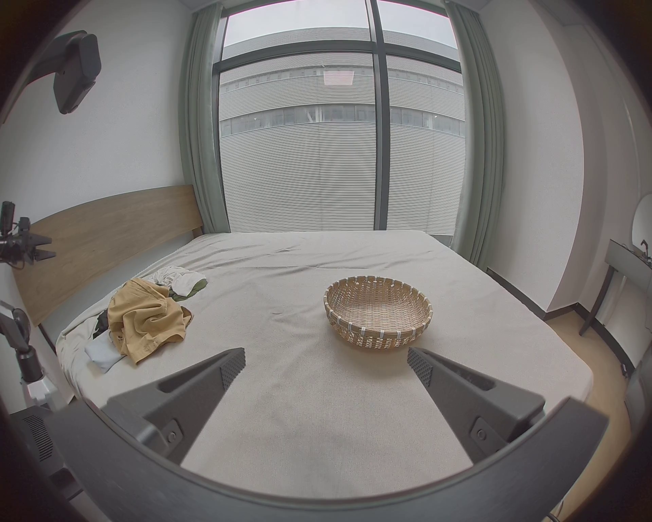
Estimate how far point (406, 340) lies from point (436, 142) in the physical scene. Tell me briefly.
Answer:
The distance of point (436, 142) from point (406, 340) is about 1.488 metres.
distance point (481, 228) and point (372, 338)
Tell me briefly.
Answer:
The 3D distance between point (481, 228) and point (372, 338) comes to 1.520 metres.
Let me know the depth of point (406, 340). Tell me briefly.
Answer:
The depth of point (406, 340) is 0.333 metres.
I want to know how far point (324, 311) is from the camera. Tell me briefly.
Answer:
The image puts point (324, 311) at a depth of 0.513 metres.
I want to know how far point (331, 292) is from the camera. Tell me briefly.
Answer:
Looking through the camera, point (331, 292) is about 0.493 metres away.
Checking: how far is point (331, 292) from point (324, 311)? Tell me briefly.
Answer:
The Euclidean distance from point (331, 292) to point (324, 311) measures 0.065 metres.
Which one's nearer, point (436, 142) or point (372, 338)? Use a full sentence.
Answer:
Between point (436, 142) and point (372, 338), the one more in the foreground is point (372, 338).
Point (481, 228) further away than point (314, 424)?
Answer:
Yes.
